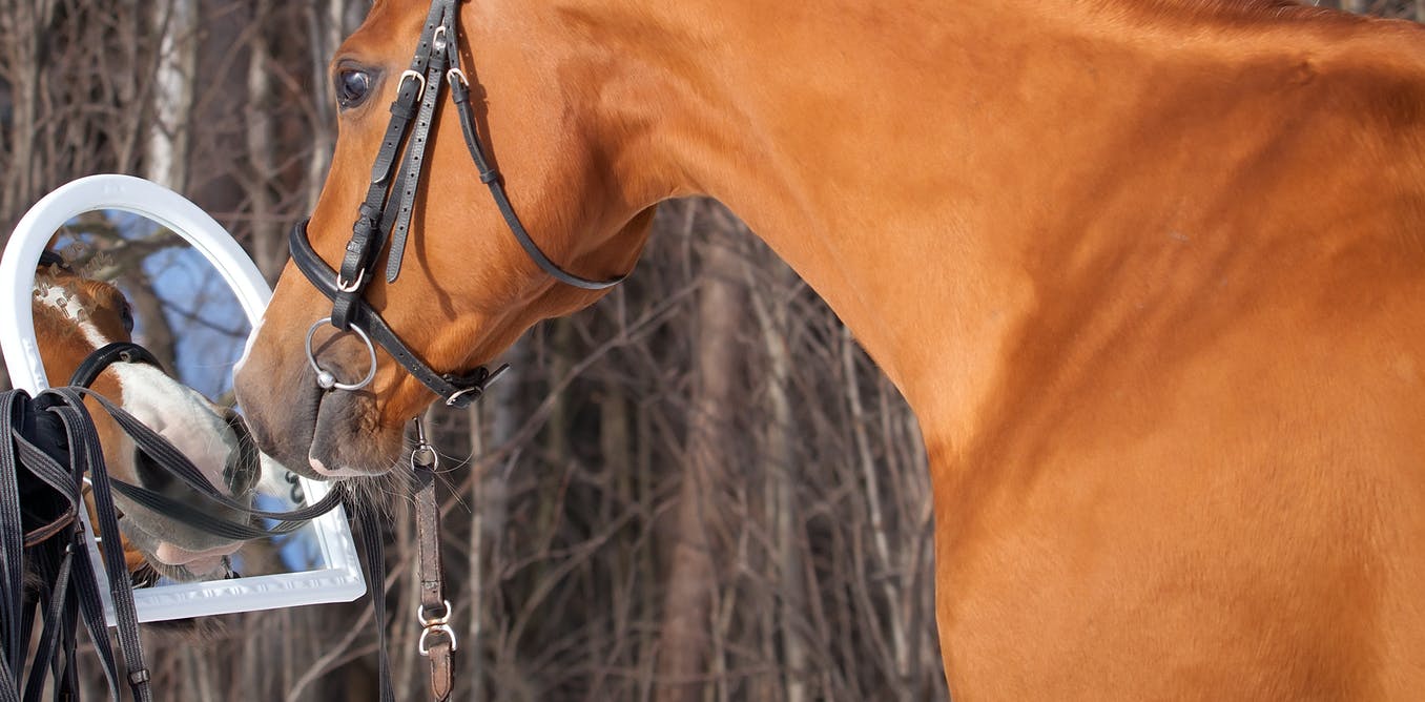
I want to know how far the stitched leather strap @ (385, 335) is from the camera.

around 166.9 cm

